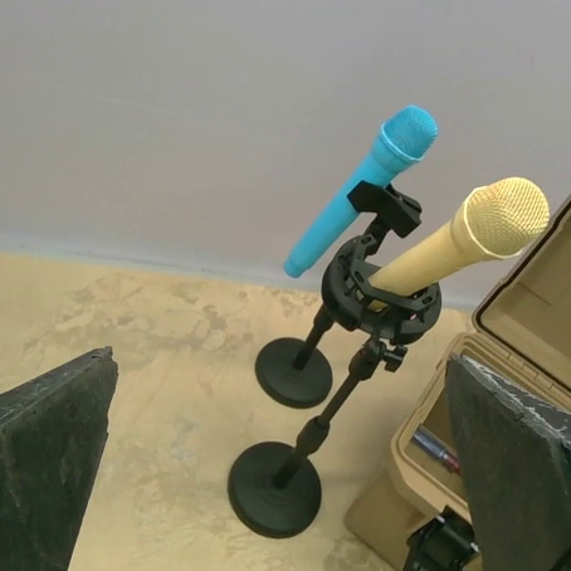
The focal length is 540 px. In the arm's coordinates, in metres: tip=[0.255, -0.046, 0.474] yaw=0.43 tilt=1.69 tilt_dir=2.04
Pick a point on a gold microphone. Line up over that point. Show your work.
Gold microphone: pixel (499, 219)
Going straight down, the gripper lands: below the image
Offset right in the image ≈ 0.140 m
Offset up in the image ≈ 0.169 m
Image right, in the arm's axes = (cos(yaw), sin(yaw)) = (cos(0.43), sin(0.43)) = (0.909, 0.417)
Image up, in the arm's axes = (-sin(yaw), cos(yaw)) = (-0.417, 0.909)
Move = offset right × image right + offset up × image up = 0.140 × (0.909, 0.417) + 0.169 × (-0.417, 0.909) = (0.057, 0.212) m
Target = tip + move = (0.255, -0.046) + (0.057, 0.212) = (0.312, 0.166) m
Length of the move = √(0.057² + 0.212²) = 0.220 m
Lined up before the move (within 0.02 m)? 0.220 ≥ 0.02, so no
